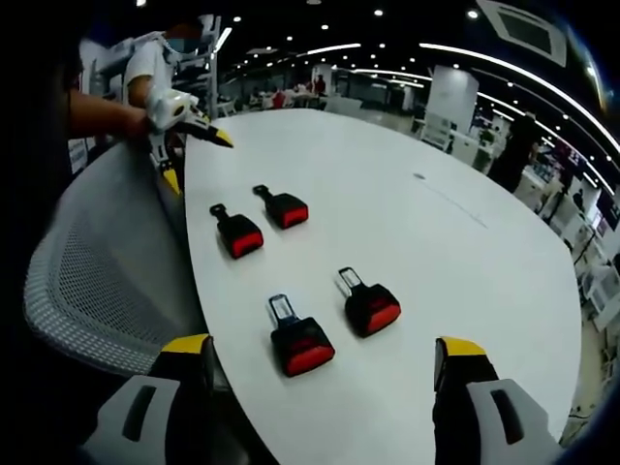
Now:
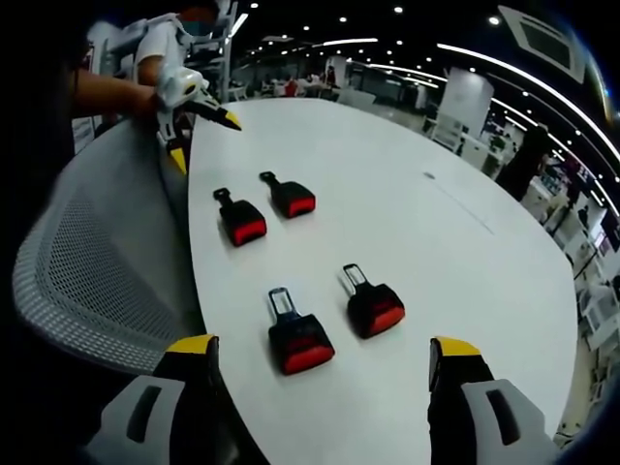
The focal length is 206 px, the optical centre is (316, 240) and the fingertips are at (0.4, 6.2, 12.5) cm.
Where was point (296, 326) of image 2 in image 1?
[297, 329]
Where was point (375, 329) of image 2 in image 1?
[373, 328]
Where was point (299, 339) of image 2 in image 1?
[300, 341]
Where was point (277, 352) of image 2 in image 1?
[280, 355]
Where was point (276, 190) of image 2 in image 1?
[270, 202]
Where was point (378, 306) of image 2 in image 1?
[374, 305]
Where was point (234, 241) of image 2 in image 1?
[233, 254]
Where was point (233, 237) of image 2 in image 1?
[232, 250]
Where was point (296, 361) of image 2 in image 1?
[299, 363]
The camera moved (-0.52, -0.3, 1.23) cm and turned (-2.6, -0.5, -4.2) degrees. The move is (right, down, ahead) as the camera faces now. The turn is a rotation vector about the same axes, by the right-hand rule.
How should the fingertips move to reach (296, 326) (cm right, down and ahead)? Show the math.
Match in image 1: (297, 329)
Lens distortion: too large to triangulate
Depth ≈ 17.4 cm
Right of the camera ≈ -1.7 cm
Down from the camera ≈ 7.8 cm
Offset = (right, down, depth) - fingertips = (-1.7, 7.8, 17.4) - (0.4, 6.2, 12.5) = (-2.1, 1.6, 4.9) cm
Between the fingers? no
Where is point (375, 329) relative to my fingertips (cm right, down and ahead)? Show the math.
Match in image 1: (373, 328)
Lens distortion: small
With the camera's turn undone = (373, 328) rotated by (2.6, 0.5, 4.2) degrees = (368, 321)
Shift in y = 321 - 329 = -8 px, too small to triangulate
Depth ≈ 18.2 cm
Right of the camera ≈ 5.8 cm
Down from the camera ≈ 8.7 cm
Offset = (right, down, depth) - fingertips = (5.8, 8.7, 18.2) - (0.4, 6.2, 12.5) = (5.4, 2.5, 5.7) cm
Between the fingers? no
